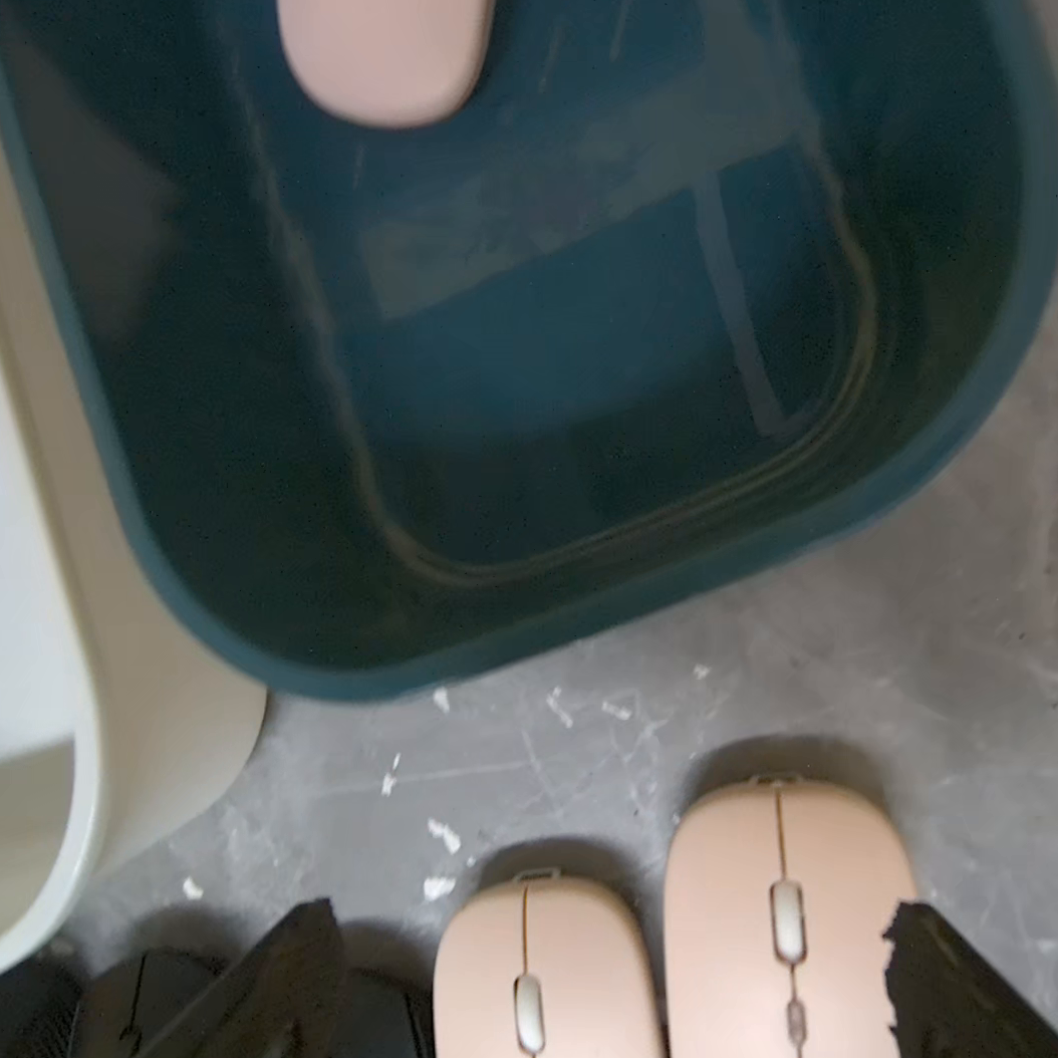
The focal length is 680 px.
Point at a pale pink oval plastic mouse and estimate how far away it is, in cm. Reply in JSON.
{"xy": [379, 13], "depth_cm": 15.2}
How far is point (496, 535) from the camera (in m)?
0.173
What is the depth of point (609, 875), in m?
0.177
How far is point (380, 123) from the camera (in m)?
0.166
